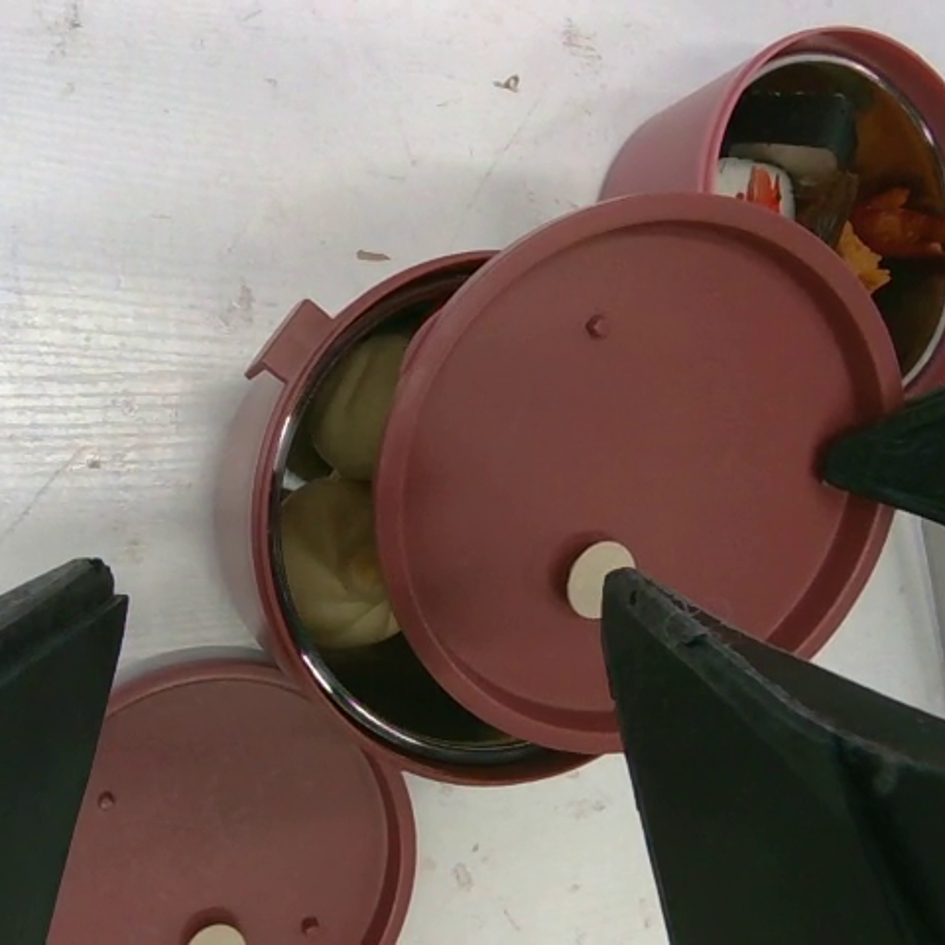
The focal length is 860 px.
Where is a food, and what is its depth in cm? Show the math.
Position in the image: (329, 536)
Opposite edges: (315, 480), (351, 648)
Apparent size = √((351 - 315)² + (648 - 480)²) = 172 px
Real size ≈ 5.5 cm
Distance = focal length · real size / apparent size = 860 · 5.5 / 172 = 27.5 cm
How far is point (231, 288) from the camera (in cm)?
29.7
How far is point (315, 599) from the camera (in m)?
0.268
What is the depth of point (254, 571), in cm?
20.9
